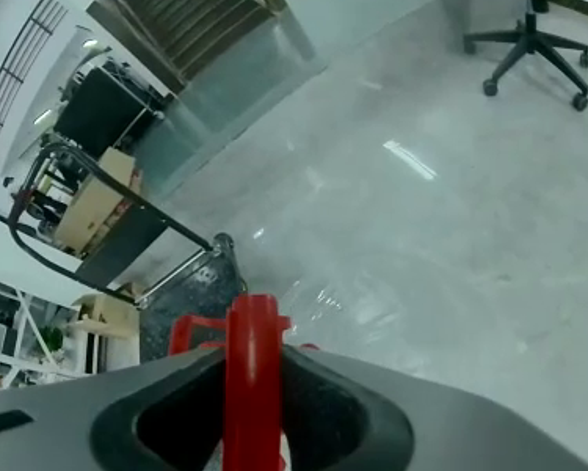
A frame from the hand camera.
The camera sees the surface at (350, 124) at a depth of 104 cm.
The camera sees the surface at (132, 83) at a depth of 180 cm.
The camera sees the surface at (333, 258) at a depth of 85 cm.
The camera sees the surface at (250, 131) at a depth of 98 cm.
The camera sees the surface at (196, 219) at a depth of 122 cm.
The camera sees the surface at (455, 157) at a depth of 78 cm.
